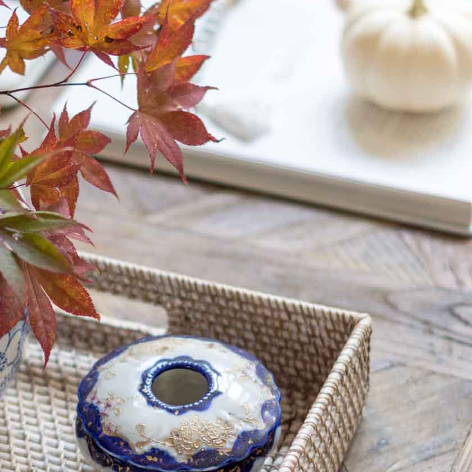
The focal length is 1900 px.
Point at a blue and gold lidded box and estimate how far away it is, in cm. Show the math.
Position in the image: (177, 418)
Opposite edges: (76, 418), (279, 418)
Size in pixels = 279 - 76 = 203 px
True size ≈ 12.0 cm
Distance = focal length * true size / size in pixels = 1900 * 12.0 / 203 = 112.3 cm
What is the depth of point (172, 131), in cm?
105.9
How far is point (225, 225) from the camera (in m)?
1.434
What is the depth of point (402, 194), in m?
1.430
